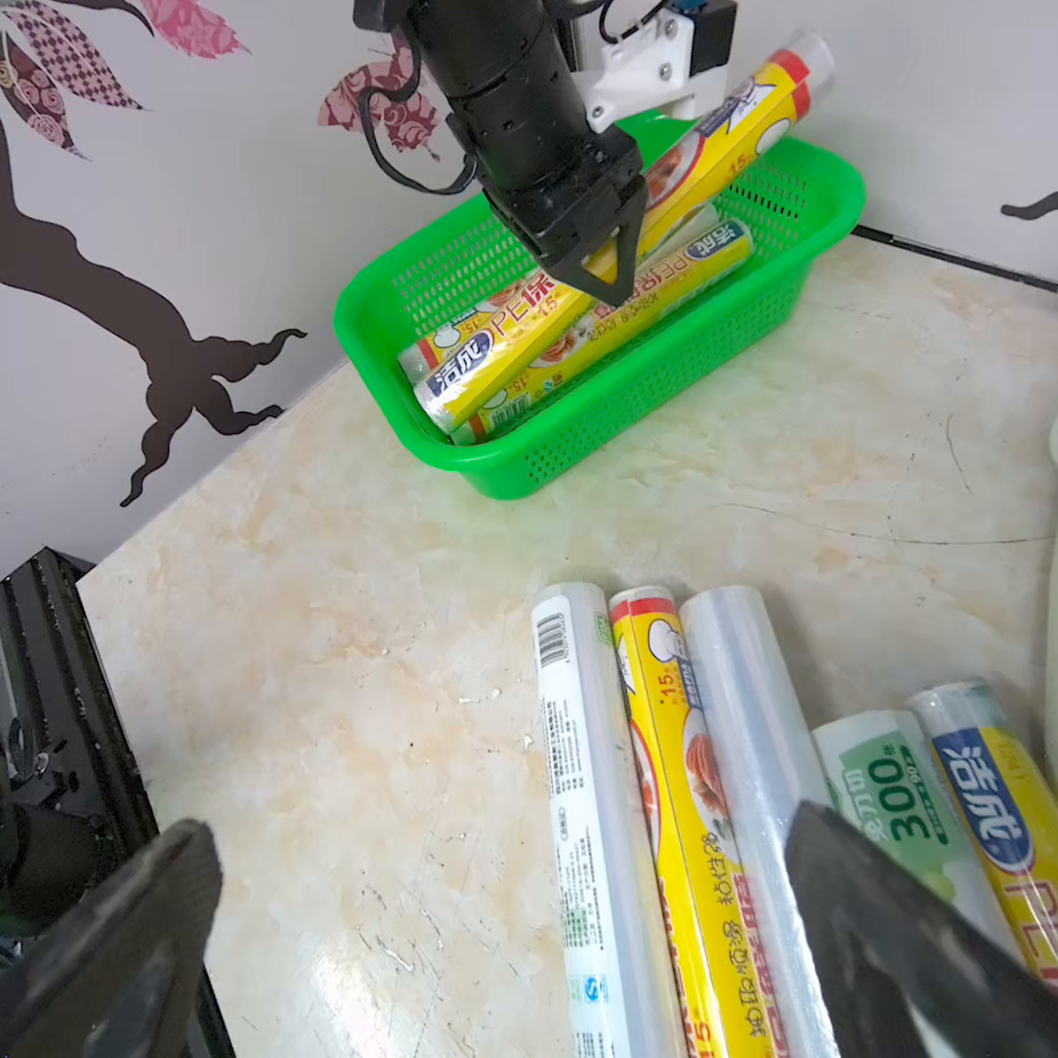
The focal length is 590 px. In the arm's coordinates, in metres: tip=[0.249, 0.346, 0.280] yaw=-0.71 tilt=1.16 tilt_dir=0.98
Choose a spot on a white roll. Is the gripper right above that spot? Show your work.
White roll: at (623, 1004)
Going straight down, the gripper lands at: (630, 959)
Gap right in the picture ≈ -0.005 m
Gap up in the picture ≈ -0.014 m
Picture right, in the arm's axes = (cos(yaw), sin(yaw)) = (cos(-0.71), sin(-0.71)) = (0.758, -0.652)
Picture up, in the arm's axes = (-sin(yaw), cos(yaw)) = (0.652, 0.758)
Move = gap right × picture right + gap up × picture up = -0.005 × (0.758, -0.652) + (-0.014) × (0.652, 0.758) = (-0.013, -0.007) m
Target = tip + move = (0.249, 0.346) + (-0.013, -0.007) = (0.236, 0.339) m
Distance to move = √((-0.013)² + (-0.007)²) = 0.015 m
Lined up (within 0.02 m)? 0.015 < 0.02, so yes
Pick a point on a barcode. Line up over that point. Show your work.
Barcode: at (553, 629)
Going straight down, the gripper lands at: (630, 959)
Gap right in the picture ≈ -0.026 m
Gap up in the picture ≈ 0.148 m
Picture right, in the arm's axes = (cos(yaw), sin(yaw)) = (cos(-0.71), sin(-0.71)) = (0.758, -0.652)
Picture up, in the arm's axes = (-sin(yaw), cos(yaw)) = (0.652, 0.758)
Move = gap right × picture right + gap up × picture up = -0.026 × (0.758, -0.652) + 0.148 × (0.652, 0.758) = (0.077, 0.129) m
Target = tip + move = (0.249, 0.346) + (0.077, 0.129) = (0.326, 0.475) m
Distance to move = √(0.077² + 0.129²) = 0.150 m
Lined up already (within 0.02 m)? 0.150 ≥ 0.02, so no
